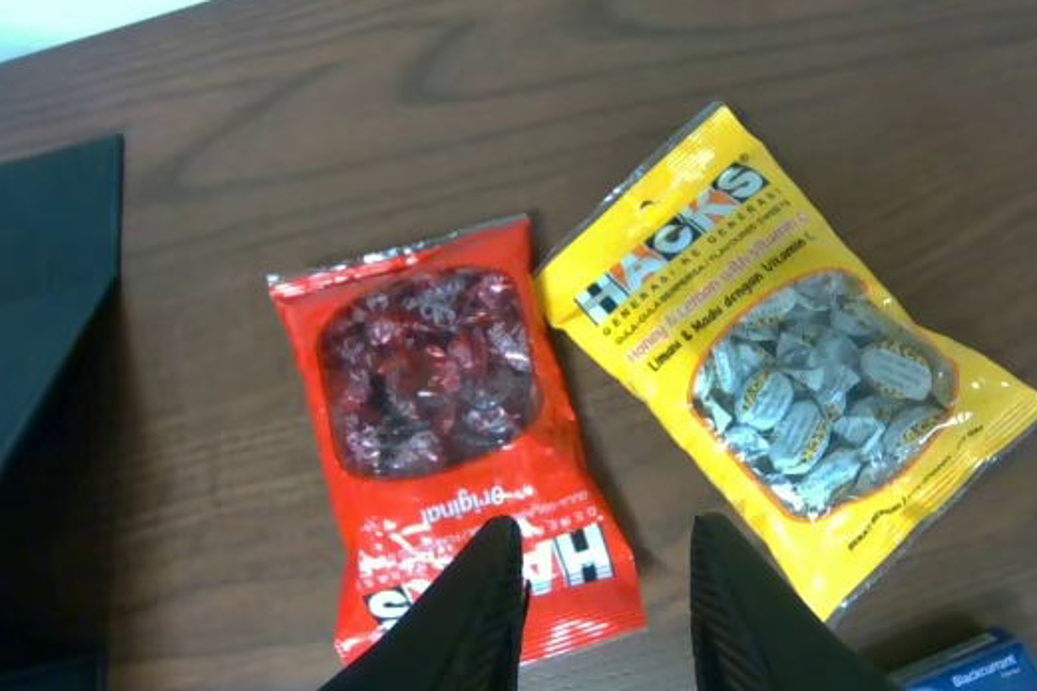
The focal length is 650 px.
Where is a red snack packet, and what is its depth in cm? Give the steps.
Pixel: (436, 395)
Opposite edges: (329, 486), (576, 425)
Span in pixels = √((576 - 329)² + (486 - 425)²) = 254 px
True span ≈ 9.4 cm
Depth = focal length · true span / span in pixels = 650 · 9.4 / 254 = 24.1 cm
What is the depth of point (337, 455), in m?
0.235
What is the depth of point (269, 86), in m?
0.324
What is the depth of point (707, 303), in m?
0.241
